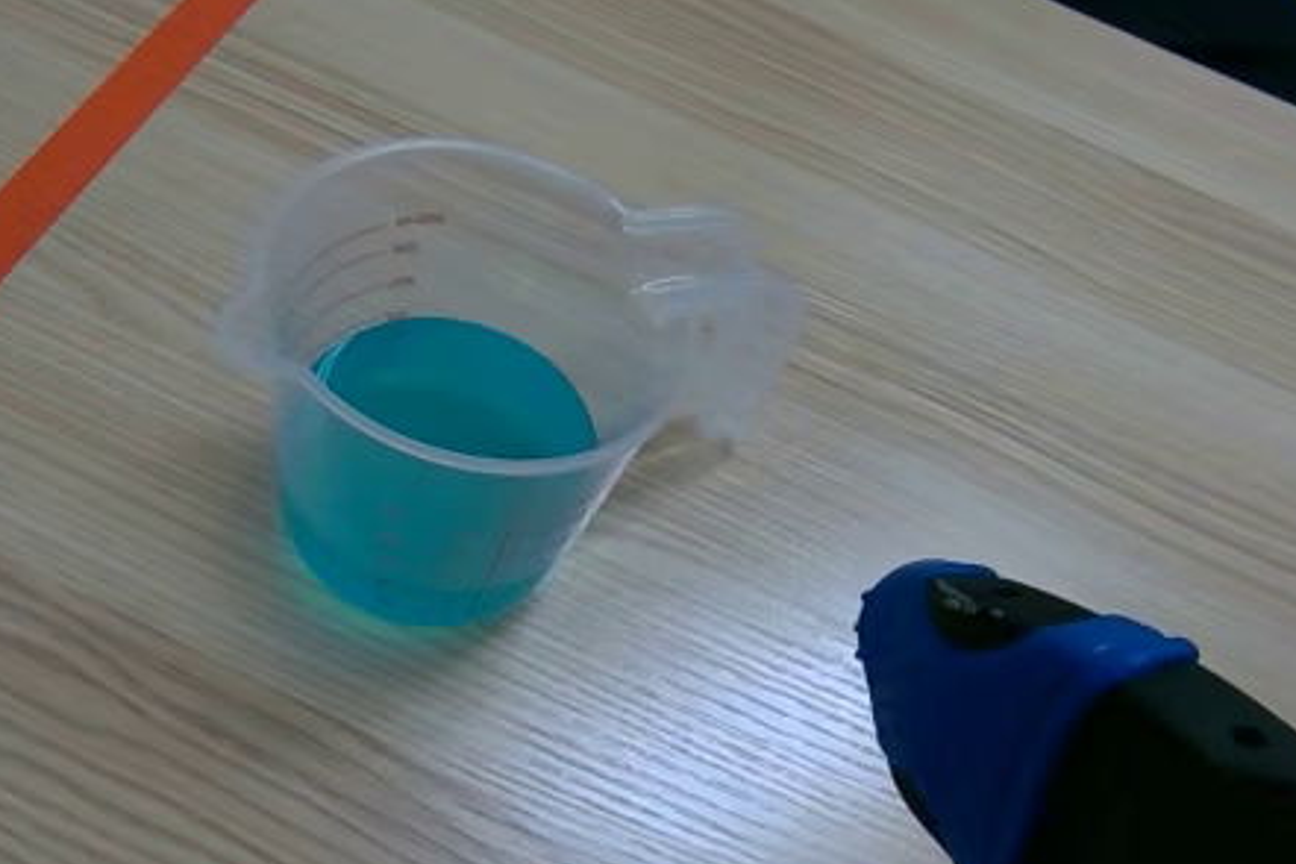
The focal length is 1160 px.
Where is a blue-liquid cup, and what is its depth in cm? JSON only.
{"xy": [456, 389], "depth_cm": 29.0}
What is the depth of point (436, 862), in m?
0.275
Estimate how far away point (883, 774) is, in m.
0.302
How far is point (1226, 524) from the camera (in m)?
0.356
